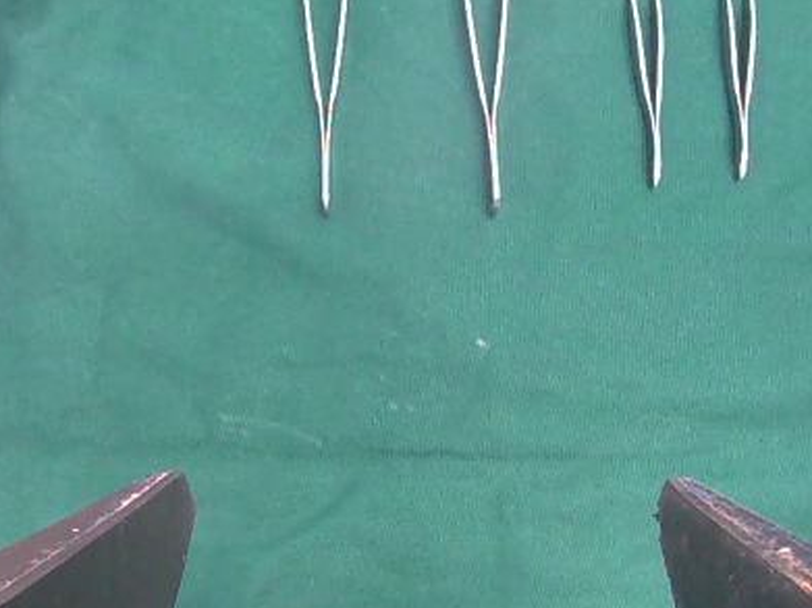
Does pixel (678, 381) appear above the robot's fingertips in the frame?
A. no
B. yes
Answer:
B. yes
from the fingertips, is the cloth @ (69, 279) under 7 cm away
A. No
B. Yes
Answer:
A. No
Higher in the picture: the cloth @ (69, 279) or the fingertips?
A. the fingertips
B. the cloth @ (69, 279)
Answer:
B. the cloth @ (69, 279)
